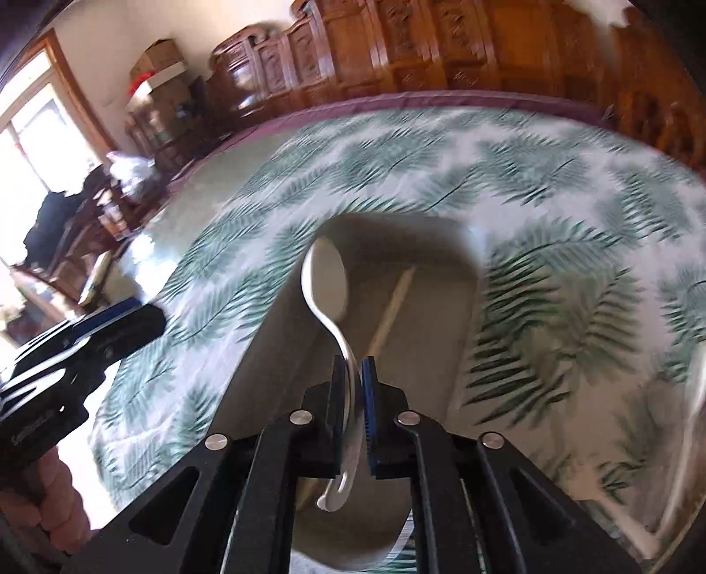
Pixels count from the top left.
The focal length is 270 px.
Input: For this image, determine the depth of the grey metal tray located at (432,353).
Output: The depth is 6.8 in.
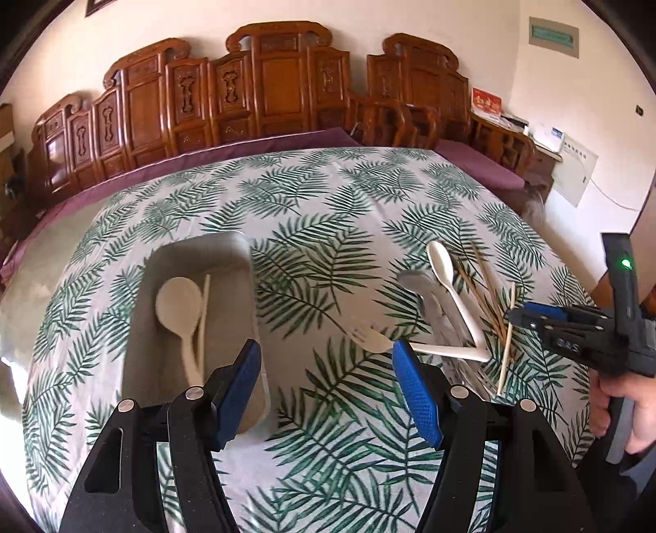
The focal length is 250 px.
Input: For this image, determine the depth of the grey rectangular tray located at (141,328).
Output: The depth is 7.2 in.
